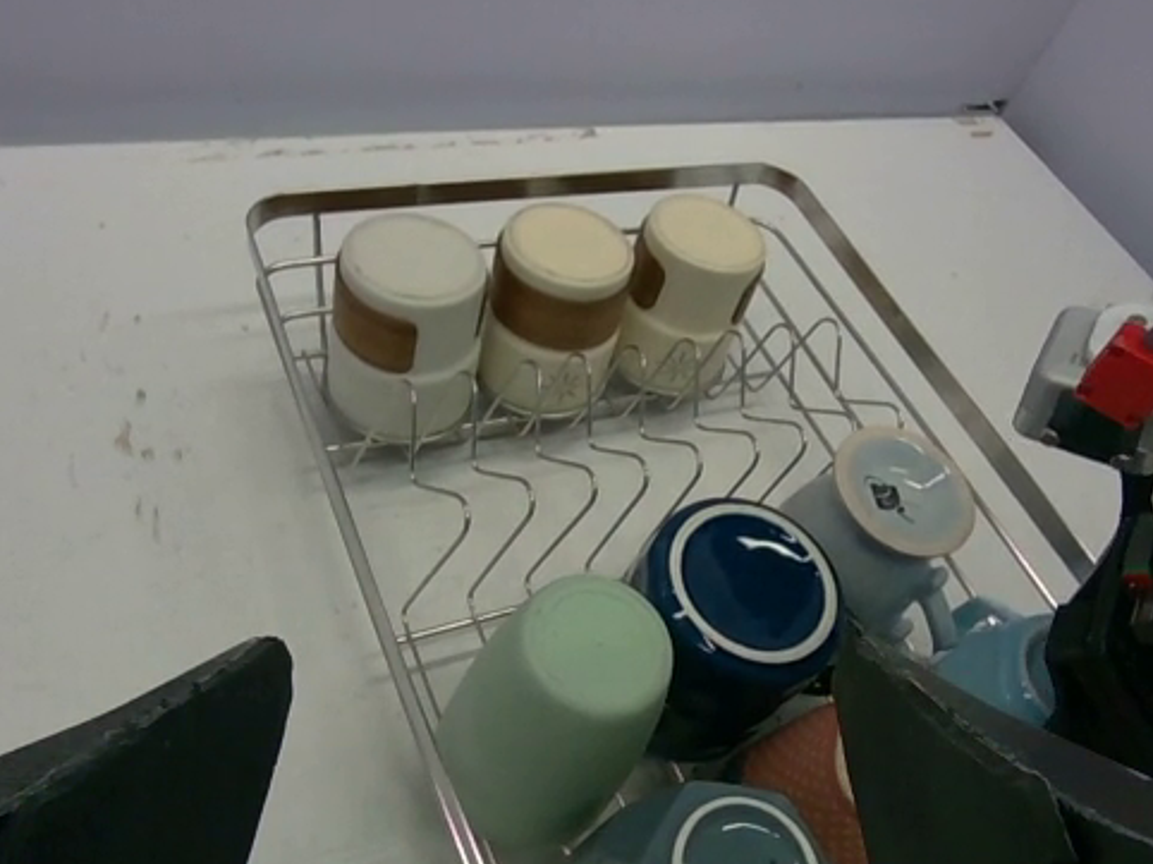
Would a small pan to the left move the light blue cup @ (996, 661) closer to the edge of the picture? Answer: yes
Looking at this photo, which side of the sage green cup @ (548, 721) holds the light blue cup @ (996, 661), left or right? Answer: right
